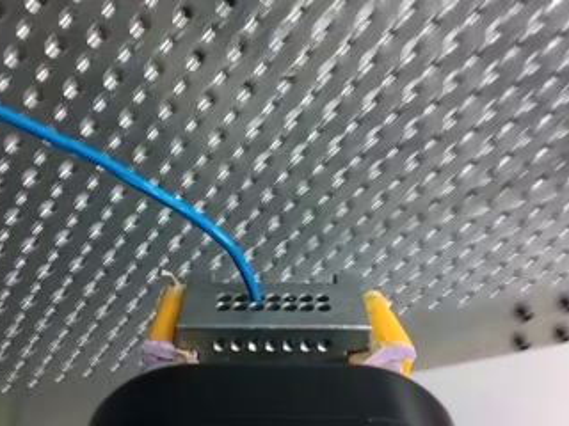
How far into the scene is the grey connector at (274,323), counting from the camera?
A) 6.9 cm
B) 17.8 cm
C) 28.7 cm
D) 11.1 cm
D) 11.1 cm

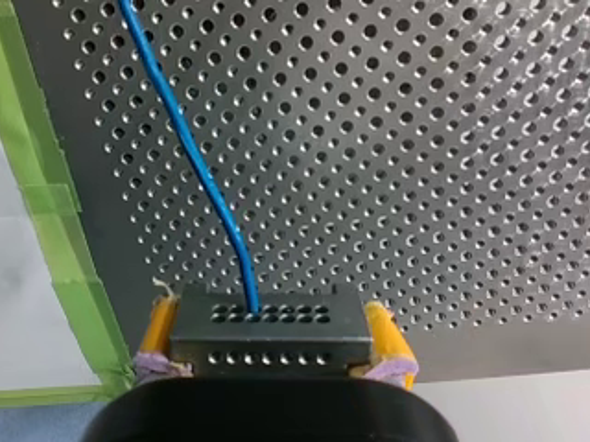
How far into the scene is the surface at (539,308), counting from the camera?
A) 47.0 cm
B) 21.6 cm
A) 47.0 cm

